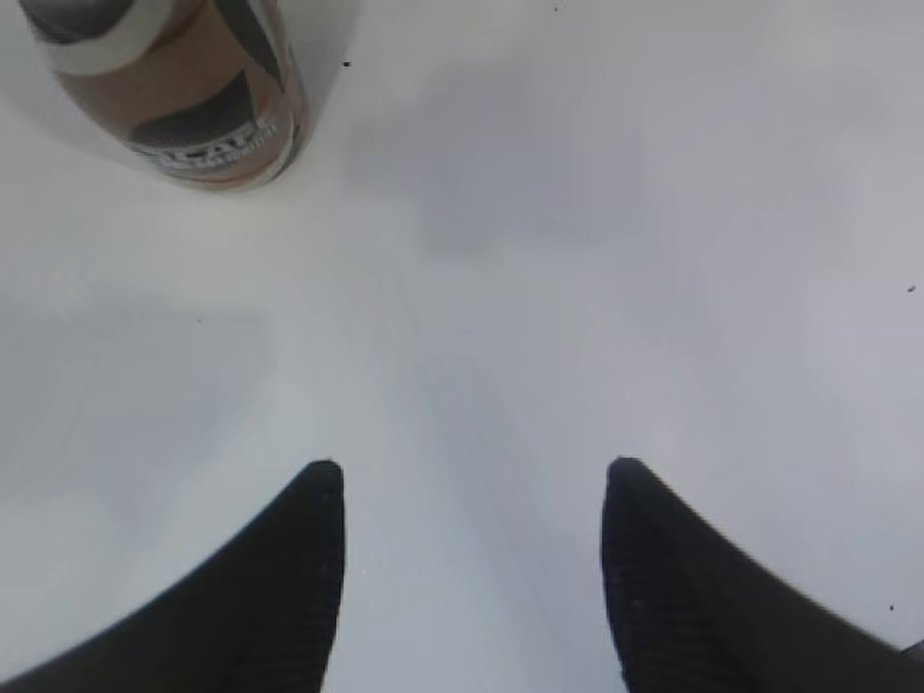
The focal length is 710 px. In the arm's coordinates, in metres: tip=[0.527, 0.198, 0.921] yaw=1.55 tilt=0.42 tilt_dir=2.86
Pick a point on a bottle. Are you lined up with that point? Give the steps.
Bottle: pixel (191, 80)
Spot straight below the gripper: (426, 424)
Offset right in the image ≈ -0.059 m
Offset up in the image ≈ 0.087 m
Image right, in the arm's axes = (cos(yaw), sin(yaw)) = (cos(1.55), sin(1.55)) = (0.021, 1.000)
Image up, in the arm's axes = (-sin(yaw), cos(yaw)) = (-1.000, 0.021)
Move = offset right · image right + offset up · image up = -0.059 · (0.021, 1.000) + 0.087 · (-1.000, 0.021) = (-0.088, -0.057) m
Goal = tip + move = (0.527, 0.198) + (-0.088, -0.057) = (0.439, 0.141) m
Distance to move = √((-0.088)² + (-0.057)²) = 0.105 m
Lined up (within 0.02 m)? 0.105 ≥ 0.02, so no
